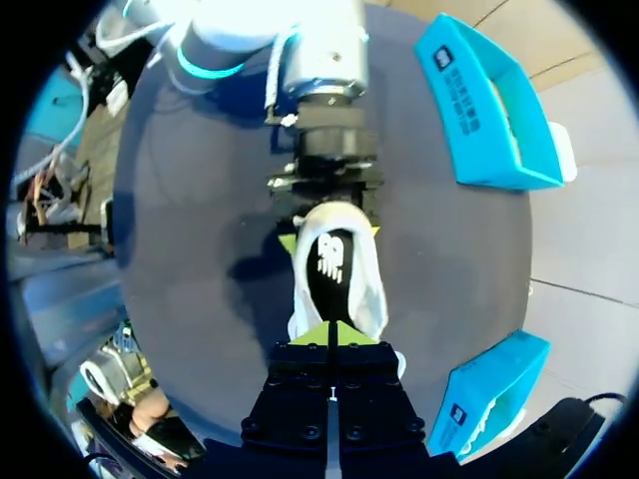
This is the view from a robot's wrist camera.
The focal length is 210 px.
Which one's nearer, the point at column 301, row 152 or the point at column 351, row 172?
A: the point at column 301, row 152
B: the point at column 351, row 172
A

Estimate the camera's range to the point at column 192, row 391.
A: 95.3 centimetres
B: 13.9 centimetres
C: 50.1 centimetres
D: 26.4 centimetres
D

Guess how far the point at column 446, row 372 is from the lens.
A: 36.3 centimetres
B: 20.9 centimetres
A

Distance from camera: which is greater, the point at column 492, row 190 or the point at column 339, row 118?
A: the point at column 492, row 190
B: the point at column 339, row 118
A

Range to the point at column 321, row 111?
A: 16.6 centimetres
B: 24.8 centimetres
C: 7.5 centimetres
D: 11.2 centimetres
A

